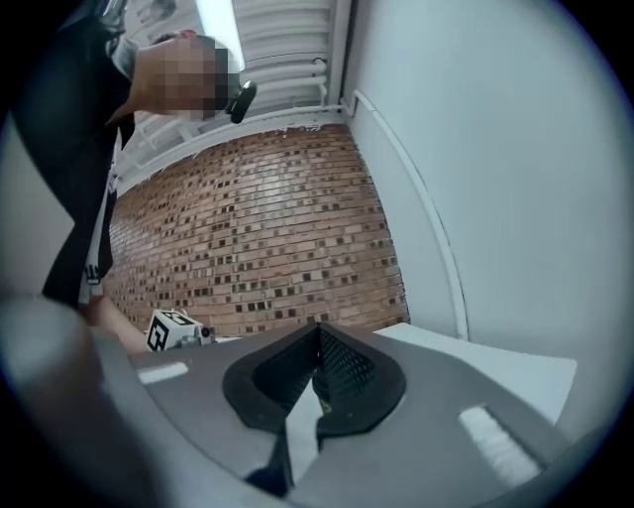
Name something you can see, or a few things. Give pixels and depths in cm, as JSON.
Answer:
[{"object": "brick wall", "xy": [259, 227], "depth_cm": 89.7}]

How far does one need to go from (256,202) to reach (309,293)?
679 mm

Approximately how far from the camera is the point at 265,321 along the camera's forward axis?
30.12 inches

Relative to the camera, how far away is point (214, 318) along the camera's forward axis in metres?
0.752

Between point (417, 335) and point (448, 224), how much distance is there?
1.577ft

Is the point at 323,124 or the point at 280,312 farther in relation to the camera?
the point at 323,124

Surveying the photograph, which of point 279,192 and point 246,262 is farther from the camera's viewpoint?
point 279,192

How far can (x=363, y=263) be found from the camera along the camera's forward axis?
86.0 cm

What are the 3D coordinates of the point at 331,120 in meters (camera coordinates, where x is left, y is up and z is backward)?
(-0.102, 1.245, -1.191)

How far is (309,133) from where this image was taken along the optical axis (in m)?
1.126

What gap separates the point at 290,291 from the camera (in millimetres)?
811

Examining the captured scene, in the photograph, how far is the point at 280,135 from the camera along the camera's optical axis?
1116 mm

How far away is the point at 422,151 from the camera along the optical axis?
49.3 cm

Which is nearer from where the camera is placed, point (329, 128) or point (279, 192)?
point (279, 192)

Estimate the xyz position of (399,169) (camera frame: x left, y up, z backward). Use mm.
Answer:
(-411, 418, -678)

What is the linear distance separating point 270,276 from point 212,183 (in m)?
0.900

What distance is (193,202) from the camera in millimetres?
938

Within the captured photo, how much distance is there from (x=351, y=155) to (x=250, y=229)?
0.940 m
